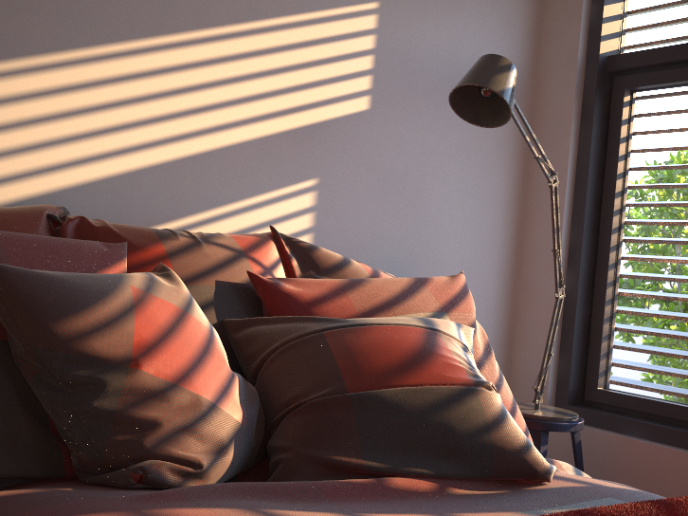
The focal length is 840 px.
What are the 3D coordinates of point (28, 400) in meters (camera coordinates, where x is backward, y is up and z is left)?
(-1.51, -0.26, 0.58)

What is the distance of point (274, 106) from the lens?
2.70 m

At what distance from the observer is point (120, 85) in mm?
2371

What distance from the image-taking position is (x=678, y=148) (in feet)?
10.4

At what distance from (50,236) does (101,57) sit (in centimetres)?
70

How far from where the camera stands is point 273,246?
2.45 m

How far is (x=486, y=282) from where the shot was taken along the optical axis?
3361 millimetres

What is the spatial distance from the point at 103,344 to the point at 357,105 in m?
1.63

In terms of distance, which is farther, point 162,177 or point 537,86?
point 537,86

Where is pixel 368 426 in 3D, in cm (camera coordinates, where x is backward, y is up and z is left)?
(-166, -33, -5)

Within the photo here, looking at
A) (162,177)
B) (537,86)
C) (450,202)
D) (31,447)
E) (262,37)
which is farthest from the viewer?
(537,86)

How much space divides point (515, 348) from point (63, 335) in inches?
92.2

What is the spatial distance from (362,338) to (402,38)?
4.97 feet

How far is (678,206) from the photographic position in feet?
10.4

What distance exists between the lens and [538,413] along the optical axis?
2876 mm

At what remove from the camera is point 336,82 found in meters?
2.85

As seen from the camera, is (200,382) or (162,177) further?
(162,177)

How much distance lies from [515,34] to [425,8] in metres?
0.49

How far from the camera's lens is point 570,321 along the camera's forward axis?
10.9ft

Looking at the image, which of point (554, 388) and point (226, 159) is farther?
point (554, 388)

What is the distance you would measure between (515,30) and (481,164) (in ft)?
1.86

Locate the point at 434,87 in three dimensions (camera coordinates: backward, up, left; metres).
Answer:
(-3.13, 0.63, -0.33)

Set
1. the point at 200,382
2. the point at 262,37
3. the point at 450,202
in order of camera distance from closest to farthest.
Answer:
the point at 200,382 < the point at 262,37 < the point at 450,202
